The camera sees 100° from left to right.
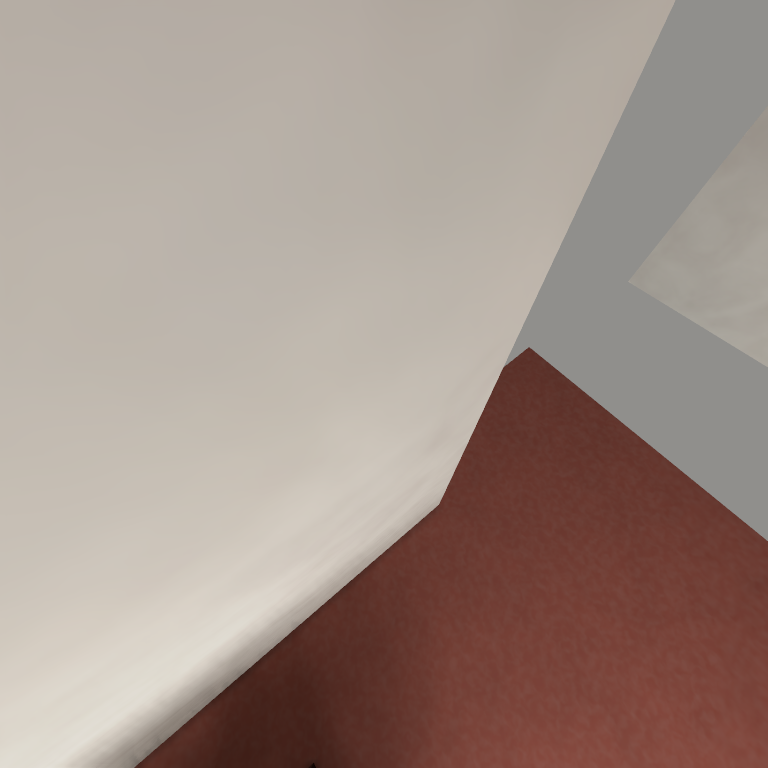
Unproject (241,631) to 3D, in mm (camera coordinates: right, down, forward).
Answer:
(-335, 582, 759)

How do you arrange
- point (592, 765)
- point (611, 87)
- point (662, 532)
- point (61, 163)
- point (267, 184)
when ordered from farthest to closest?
point (662, 532)
point (592, 765)
point (611, 87)
point (267, 184)
point (61, 163)

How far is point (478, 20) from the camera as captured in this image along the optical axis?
111 millimetres

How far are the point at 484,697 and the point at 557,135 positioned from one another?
265.3 cm

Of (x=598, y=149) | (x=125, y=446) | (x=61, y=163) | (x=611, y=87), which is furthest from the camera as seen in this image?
(x=598, y=149)

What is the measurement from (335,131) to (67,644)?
1.290 feet

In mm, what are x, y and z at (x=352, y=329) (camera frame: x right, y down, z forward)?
(-19, -32, 191)

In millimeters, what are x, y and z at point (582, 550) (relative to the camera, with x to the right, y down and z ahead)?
(1325, 1111, 2155)

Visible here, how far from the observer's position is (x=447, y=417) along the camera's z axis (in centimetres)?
51.4

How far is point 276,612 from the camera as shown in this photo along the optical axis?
0.916 metres

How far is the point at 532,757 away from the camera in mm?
1761

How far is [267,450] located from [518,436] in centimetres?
259.0

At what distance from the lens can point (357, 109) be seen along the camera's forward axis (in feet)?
0.351

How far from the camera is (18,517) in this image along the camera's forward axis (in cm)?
13.8

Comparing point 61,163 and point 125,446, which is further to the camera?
point 125,446

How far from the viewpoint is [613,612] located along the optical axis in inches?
78.61

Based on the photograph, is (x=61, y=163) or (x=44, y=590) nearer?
(x=61, y=163)

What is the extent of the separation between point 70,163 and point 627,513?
2.925m

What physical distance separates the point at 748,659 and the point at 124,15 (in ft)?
10.590

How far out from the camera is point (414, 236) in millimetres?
168

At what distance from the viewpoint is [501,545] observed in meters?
2.217

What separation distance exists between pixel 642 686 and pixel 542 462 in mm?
1307

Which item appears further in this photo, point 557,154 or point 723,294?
point 723,294
